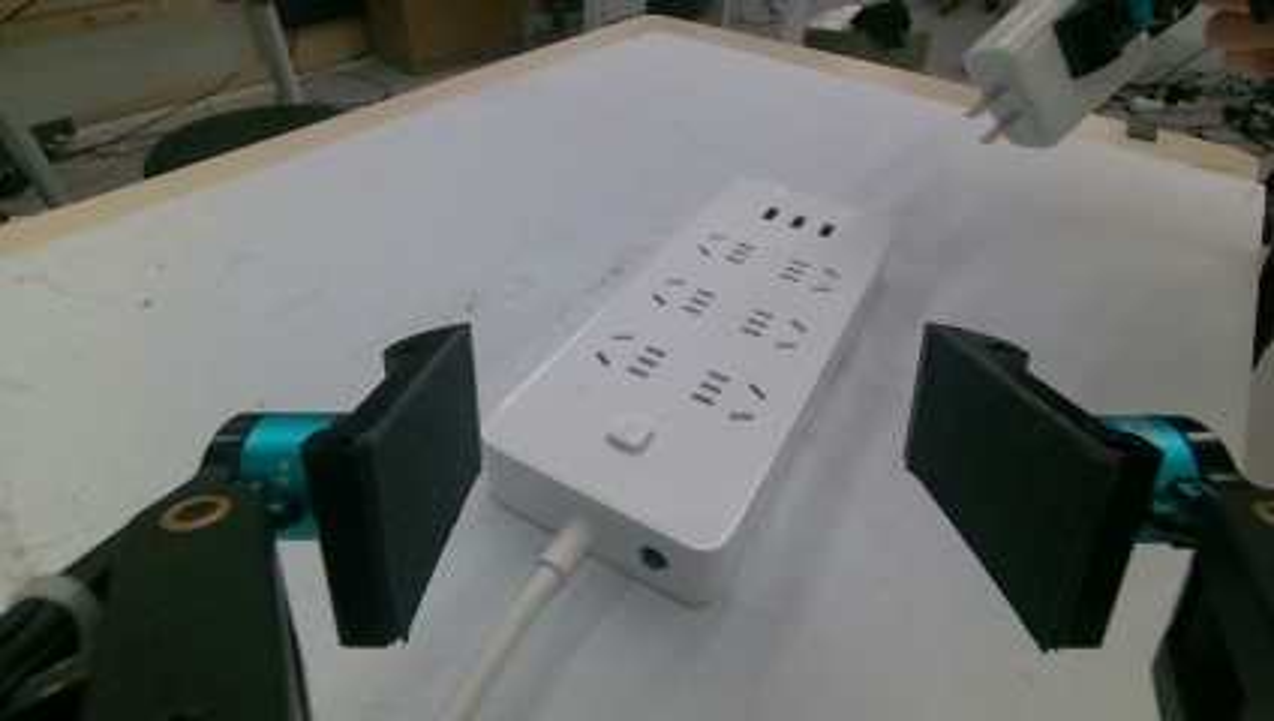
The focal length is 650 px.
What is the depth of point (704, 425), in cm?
21.3
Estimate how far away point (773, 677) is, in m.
0.182
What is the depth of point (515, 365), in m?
0.276
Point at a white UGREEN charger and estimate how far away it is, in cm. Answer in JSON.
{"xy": [644, 434], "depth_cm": 20.6}
